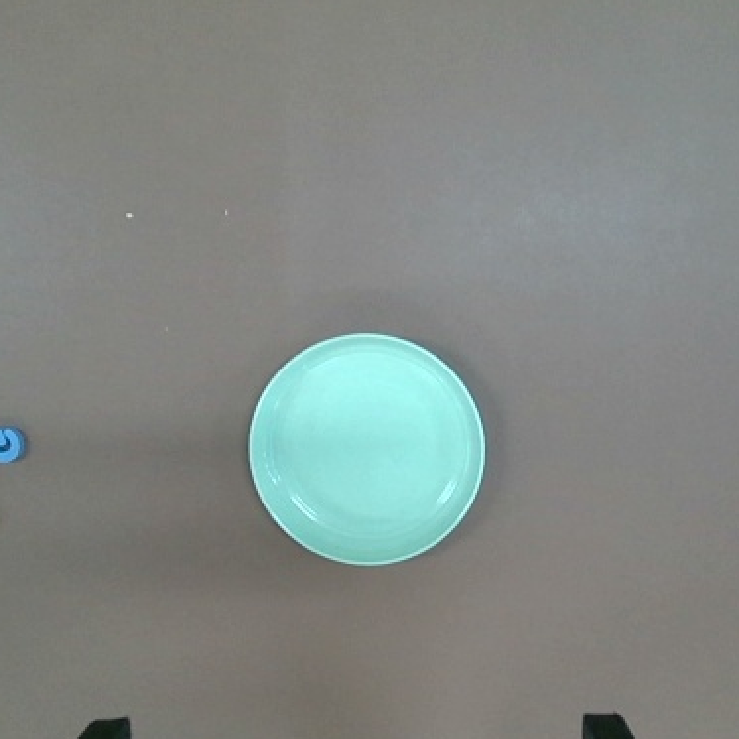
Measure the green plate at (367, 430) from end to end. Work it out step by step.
True size ≈ 19.7 cm
Edges: (251, 449), (483, 449)
Size in pixels = 483 − 251 = 232 px
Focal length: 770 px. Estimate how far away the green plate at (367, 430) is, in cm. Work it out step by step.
Distance from the camera = focal length × true size / size in pixels = 770 × 19.7 / 232 = 65.4 cm
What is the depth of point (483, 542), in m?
0.681
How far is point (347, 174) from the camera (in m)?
0.626
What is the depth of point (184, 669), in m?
0.712
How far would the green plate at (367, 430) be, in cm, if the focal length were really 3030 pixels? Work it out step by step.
Distance from the camera = focal length × true size / size in pixels = 3030 × 19.7 / 232 = 257.3 cm
